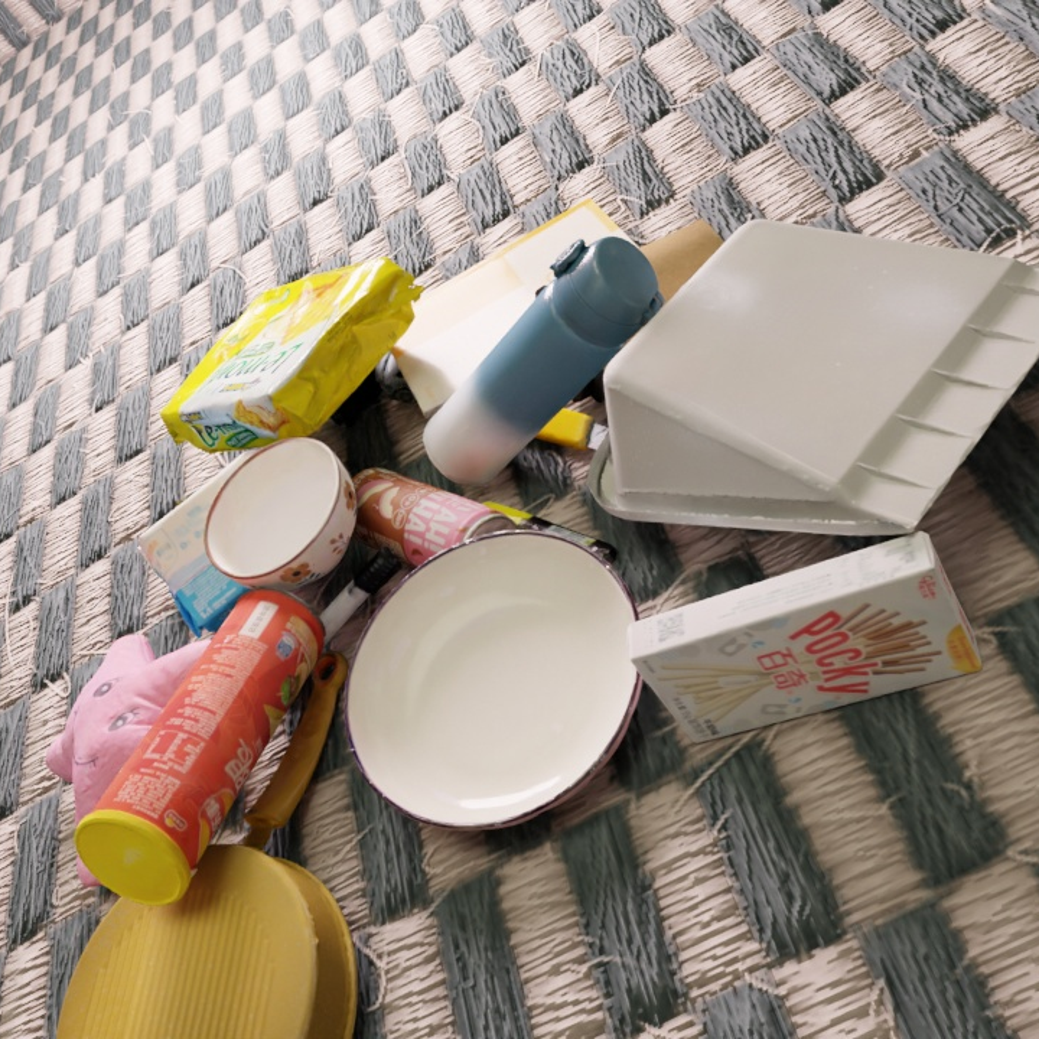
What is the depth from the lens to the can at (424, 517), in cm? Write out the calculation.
Opposite edges: (358, 473), (512, 528)
Physical size parallel to the image plane ≈ 11.4 cm
Size in the image = √((512 - 358)² + (528 - 473)²) = 164 px
Focal length ≈ 1320 px
Distance = focal length · physical size / size in the image = 1320 · 11.4 / 164 = 91.8 cm
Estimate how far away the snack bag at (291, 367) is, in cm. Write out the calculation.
Opposite edges: (200, 449), (391, 260)
Physical size parallel to the image plane ≈ 21.7 cm
Size in the image = √((391 - 200)² + (449 - 260)²) = 269 px
Distance = focal length · physical size / size in the image = 1320 · 21.7 / 269 = 106.5 cm
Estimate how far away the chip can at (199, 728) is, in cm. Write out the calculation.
Opposite edges: (306, 608), (107, 888)
Physical size parallel to the image plane ≈ 21.4 cm
Size in the image = √((306 - 107)² + (888 - 608)²) = 344 px
Distance = focal length · physical size / size in the image = 1320 · 21.4 / 344 = 82.1 cm
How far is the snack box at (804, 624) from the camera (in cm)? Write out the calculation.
Opposite edges: (652, 689), (958, 598)
Physical size parallel to the image plane ≈ 16.3 cm
Size in the image = √((958 - 652)² + (689 - 598)²) = 319 px
Distance = focal length · physical size / size in the image = 1320 · 16.3 / 319 = 67.4 cm
